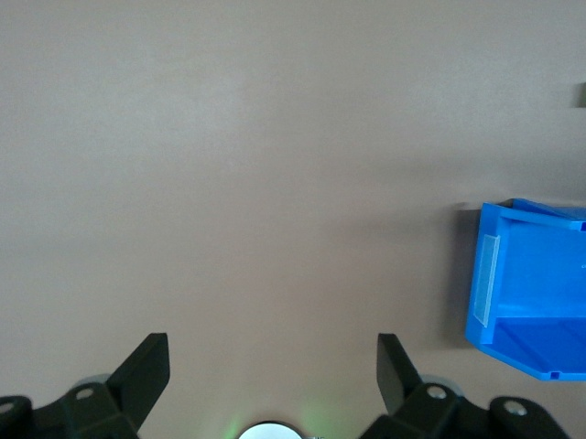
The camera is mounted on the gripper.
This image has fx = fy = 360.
How far apart, point to point, are the surface at x=448, y=289 and the surface at x=264, y=264?
(A) 33 centimeters (B) 53 centimeters
Answer: A
Which is the more distant of the surface at x=547, y=137 and the surface at x=153, y=304?
(A) the surface at x=153, y=304 (B) the surface at x=547, y=137
Answer: A
Please report the distance between the lens and the surface at x=171, y=418.
(A) 34 centimeters (B) 70 centimeters
Answer: B
Need the closer of the surface at x=126, y=276 and the surface at x=326, y=82 to the camera.
(A) the surface at x=326, y=82 (B) the surface at x=126, y=276
Answer: A
